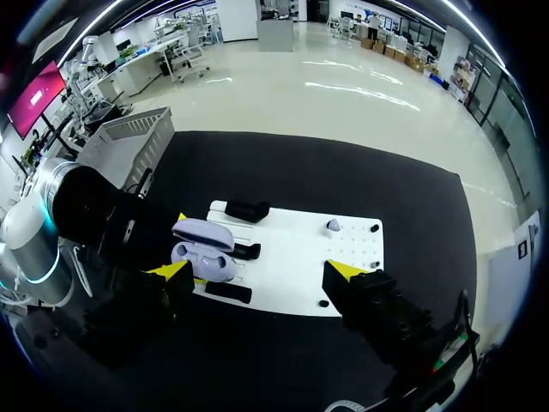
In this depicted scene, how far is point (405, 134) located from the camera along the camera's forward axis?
1318 mm

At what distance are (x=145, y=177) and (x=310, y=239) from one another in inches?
9.26

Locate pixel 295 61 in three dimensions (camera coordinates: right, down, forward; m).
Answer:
(0.529, -2.359, 2.383)

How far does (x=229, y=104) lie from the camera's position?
177.7 cm

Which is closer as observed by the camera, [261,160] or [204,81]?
[261,160]

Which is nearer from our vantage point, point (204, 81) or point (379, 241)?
point (379, 241)

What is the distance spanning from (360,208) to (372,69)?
353.0 centimetres

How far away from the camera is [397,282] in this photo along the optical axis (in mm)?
214

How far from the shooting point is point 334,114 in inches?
61.32

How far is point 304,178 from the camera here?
0.318 metres

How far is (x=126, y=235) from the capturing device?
137mm

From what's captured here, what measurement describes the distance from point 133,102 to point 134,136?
3153mm

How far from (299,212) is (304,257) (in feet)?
0.235

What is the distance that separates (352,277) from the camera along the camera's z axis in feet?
0.275

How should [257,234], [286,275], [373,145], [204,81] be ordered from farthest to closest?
1. [204,81]
2. [373,145]
3. [257,234]
4. [286,275]

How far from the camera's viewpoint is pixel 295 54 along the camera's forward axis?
2.602 metres

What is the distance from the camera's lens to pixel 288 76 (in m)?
2.045

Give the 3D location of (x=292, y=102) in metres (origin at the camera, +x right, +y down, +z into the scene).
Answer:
(0.303, -1.035, 1.709)

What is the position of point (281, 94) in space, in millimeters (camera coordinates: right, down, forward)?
(197, -1193, 1800)

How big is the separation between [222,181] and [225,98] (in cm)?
196.2

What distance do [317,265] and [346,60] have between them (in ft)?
12.502

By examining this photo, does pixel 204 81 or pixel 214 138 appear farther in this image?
pixel 204 81

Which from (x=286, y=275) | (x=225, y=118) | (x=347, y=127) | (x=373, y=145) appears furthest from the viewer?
(x=225, y=118)
